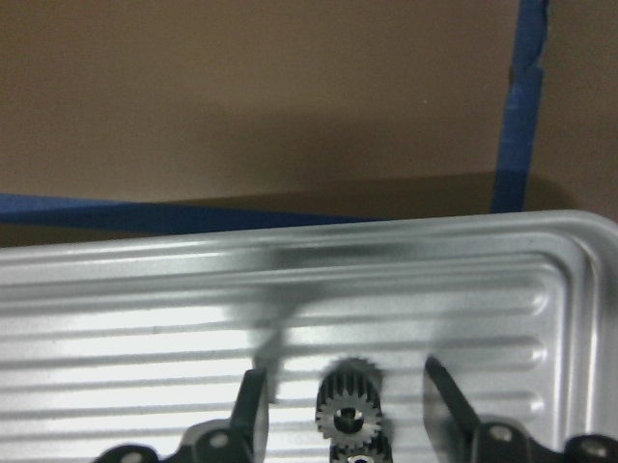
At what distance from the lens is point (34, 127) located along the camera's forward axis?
0.145m

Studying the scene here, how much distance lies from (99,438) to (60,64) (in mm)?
131

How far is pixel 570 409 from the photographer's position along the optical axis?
15.1 centimetres

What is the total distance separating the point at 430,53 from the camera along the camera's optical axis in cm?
13.4

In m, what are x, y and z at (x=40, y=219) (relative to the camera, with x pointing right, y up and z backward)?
(-0.091, 0.004, -0.151)

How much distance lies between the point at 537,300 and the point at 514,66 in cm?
7.3

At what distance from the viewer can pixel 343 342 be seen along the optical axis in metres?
0.151

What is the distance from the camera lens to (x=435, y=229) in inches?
5.46

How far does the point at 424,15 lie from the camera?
13.2 centimetres

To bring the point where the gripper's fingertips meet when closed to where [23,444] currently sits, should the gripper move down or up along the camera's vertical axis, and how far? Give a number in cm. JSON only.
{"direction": "down", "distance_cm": 2.2}

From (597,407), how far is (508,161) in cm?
9.0

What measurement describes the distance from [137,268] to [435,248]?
0.098m

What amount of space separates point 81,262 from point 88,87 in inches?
2.24

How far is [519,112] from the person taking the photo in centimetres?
13.6

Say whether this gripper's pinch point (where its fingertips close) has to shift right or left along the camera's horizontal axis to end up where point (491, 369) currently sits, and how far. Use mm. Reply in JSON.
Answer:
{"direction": "right", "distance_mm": 49}

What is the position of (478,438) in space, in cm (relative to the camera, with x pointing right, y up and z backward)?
(4.1, -5.0, -10.9)

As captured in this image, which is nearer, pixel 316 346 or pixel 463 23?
pixel 463 23

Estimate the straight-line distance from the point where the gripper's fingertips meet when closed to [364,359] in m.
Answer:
0.018

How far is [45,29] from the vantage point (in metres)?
0.139

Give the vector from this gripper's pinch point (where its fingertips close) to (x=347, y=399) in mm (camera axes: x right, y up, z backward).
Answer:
(0, 4, 16)

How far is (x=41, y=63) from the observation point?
5.54 inches

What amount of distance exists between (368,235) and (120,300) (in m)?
0.086

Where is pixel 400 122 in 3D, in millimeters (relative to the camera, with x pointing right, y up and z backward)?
(27, 34, -138)
